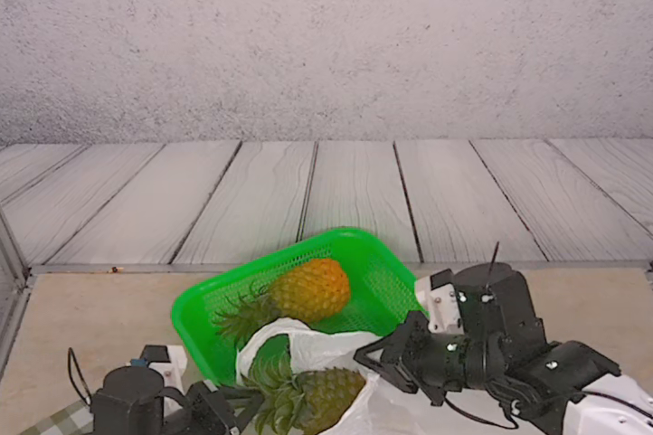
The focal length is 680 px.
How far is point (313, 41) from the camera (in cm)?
95.8
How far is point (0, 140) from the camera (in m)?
1.072
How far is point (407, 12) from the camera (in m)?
0.926
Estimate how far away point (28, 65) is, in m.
0.979
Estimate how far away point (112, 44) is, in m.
0.959
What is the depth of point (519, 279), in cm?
61.9
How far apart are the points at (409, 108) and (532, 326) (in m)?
0.529
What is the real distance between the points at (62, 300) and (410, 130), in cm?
66.7
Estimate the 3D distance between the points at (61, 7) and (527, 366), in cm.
77.0
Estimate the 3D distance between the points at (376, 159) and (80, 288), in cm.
57.1
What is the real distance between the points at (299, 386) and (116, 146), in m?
0.534
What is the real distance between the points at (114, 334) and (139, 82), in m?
0.411
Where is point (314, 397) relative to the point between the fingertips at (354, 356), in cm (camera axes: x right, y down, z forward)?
-4.7, 5.1, 2.6
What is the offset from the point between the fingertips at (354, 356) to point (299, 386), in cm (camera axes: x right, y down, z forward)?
-6.5, 3.7, 1.9
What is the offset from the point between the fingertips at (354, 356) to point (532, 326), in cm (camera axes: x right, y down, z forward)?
15.2, -3.7, -16.8
